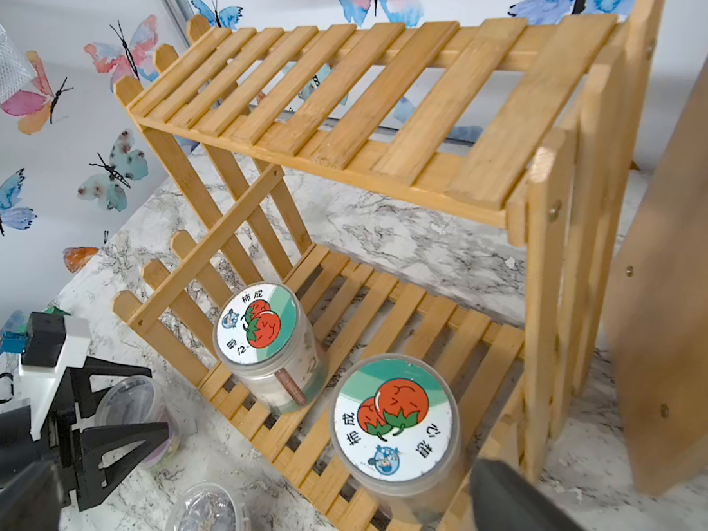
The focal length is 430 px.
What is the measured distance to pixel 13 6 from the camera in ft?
1.74

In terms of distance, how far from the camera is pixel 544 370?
0.24 m

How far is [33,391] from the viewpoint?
11.38 inches

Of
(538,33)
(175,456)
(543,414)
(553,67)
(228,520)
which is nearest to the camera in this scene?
(553,67)

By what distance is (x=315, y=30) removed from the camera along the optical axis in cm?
27.5

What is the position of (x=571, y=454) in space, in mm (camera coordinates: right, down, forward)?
(153, 129, 372)

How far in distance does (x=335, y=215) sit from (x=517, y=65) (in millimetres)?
382

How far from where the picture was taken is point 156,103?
28.9 centimetres

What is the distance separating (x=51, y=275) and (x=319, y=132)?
71.8cm

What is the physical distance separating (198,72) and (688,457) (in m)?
0.37

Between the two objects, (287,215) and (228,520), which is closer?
(228,520)

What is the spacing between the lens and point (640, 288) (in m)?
0.35

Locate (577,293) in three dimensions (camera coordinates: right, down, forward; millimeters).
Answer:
(103, 12, 240)

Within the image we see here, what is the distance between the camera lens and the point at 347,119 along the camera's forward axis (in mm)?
205

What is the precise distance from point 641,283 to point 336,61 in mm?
253

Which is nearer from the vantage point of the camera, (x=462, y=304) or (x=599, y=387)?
(x=599, y=387)

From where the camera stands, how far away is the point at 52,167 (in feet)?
2.10

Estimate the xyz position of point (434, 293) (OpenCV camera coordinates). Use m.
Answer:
(0.076, 0.025, 0.478)

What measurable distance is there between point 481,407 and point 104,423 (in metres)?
0.34

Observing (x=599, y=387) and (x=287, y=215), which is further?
(x=287, y=215)

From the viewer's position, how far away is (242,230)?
0.61 m

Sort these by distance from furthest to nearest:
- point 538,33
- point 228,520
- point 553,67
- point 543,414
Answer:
point 228,520, point 543,414, point 538,33, point 553,67

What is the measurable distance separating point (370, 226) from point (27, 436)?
0.41m
